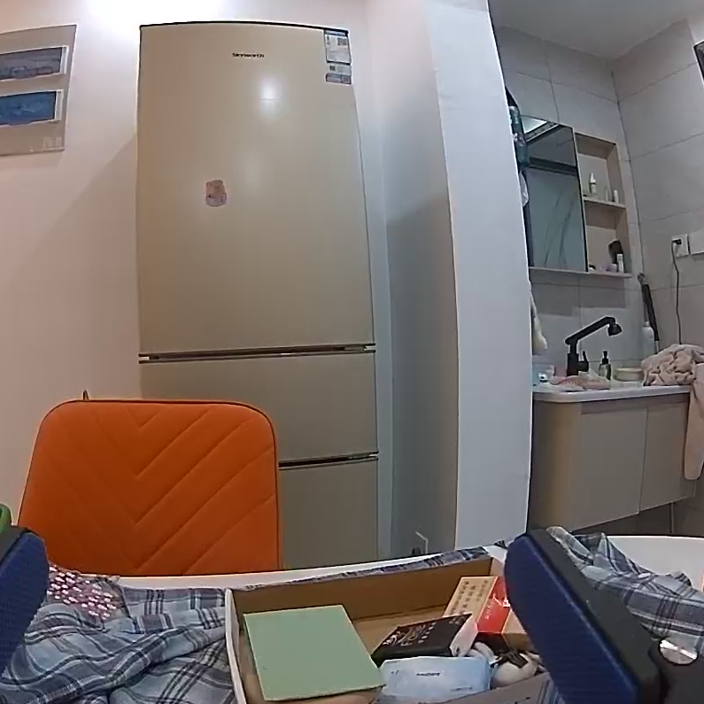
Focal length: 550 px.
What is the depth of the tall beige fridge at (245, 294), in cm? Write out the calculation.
Real size ≈ 51.2 cm
Edges: (139, 298), (371, 290)
Size in pixels = √((371 - 139)² + (298 - 290)²) = 232 px
Depth = focal length · real size / size in pixels = 550 · 51.2 / 232 = 121.4 cm
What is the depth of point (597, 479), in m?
1.407
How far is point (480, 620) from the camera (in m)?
0.344
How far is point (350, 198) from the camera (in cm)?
119.6
